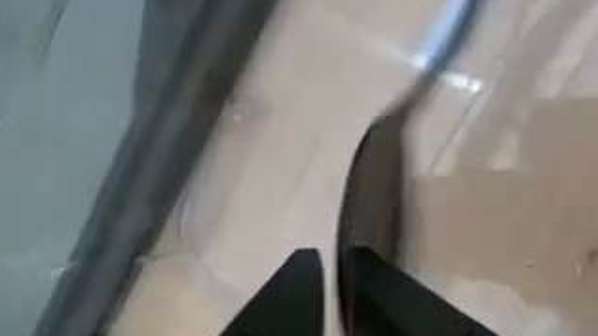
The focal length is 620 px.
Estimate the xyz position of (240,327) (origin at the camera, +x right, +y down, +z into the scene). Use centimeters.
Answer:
(-0.7, 1.9, 7.5)

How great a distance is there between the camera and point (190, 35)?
19.8cm

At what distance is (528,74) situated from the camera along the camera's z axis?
6.87 inches

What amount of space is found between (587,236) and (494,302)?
0.104 ft

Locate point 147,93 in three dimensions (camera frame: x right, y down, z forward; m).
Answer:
(-0.051, -0.025, 0.205)

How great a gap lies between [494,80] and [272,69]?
6.9 cm

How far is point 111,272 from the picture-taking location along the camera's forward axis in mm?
218

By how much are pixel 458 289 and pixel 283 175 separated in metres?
0.06

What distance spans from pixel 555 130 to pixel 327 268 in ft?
0.26

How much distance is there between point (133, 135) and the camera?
0.21m

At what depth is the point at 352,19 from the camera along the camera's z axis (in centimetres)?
19.1

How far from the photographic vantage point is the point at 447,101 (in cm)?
18.2

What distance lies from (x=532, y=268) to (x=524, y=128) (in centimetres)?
4.0

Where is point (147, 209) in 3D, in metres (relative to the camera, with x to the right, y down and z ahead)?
(-0.053, 0.014, 0.211)

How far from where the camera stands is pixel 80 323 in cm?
22.4

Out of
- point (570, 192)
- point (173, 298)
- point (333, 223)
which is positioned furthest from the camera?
point (173, 298)

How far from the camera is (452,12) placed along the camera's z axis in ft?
0.58

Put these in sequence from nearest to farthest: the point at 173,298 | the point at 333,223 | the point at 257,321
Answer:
the point at 257,321 < the point at 333,223 < the point at 173,298

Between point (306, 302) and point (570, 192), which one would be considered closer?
point (306, 302)

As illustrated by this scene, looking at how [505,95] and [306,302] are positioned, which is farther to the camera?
[505,95]

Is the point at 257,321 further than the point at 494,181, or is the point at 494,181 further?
the point at 494,181

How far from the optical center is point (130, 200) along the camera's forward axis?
210 millimetres
